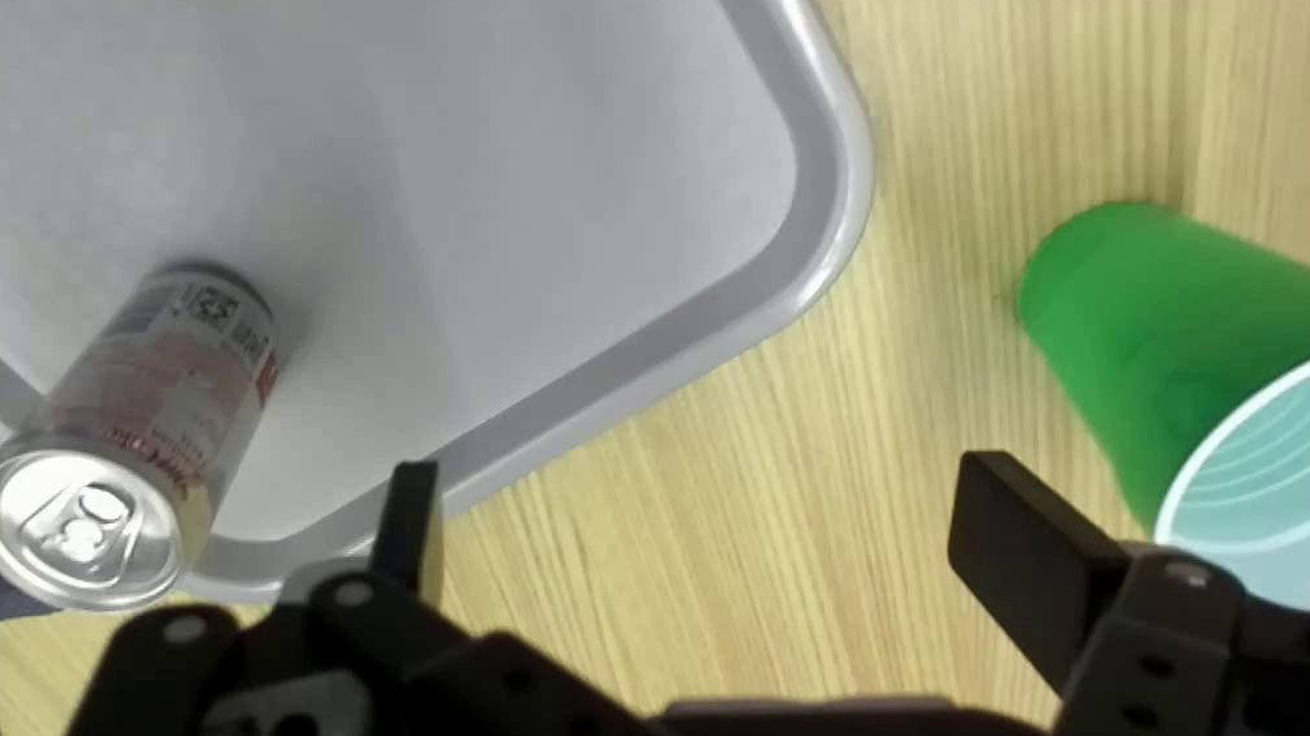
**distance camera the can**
10.3 inches

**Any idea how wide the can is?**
2.1 inches

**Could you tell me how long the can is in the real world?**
4.5 inches

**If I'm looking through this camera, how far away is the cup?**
9.8 inches

